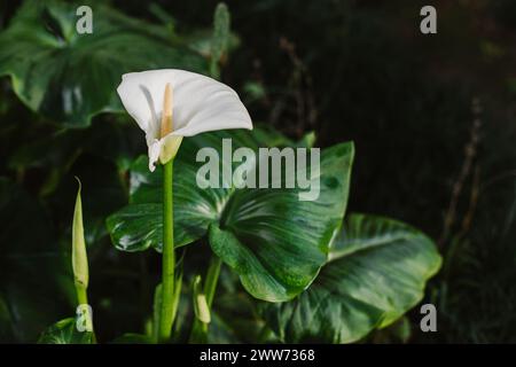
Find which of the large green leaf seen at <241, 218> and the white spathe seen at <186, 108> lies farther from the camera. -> the large green leaf
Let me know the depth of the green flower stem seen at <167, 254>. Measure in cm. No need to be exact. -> approx. 109 cm
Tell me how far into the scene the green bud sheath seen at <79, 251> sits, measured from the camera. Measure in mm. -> approx. 1087 mm
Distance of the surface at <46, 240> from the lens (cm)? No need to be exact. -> approx. 136 cm
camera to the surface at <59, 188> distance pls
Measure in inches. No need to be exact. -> approx. 58 in
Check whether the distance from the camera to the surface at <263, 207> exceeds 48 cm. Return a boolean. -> true
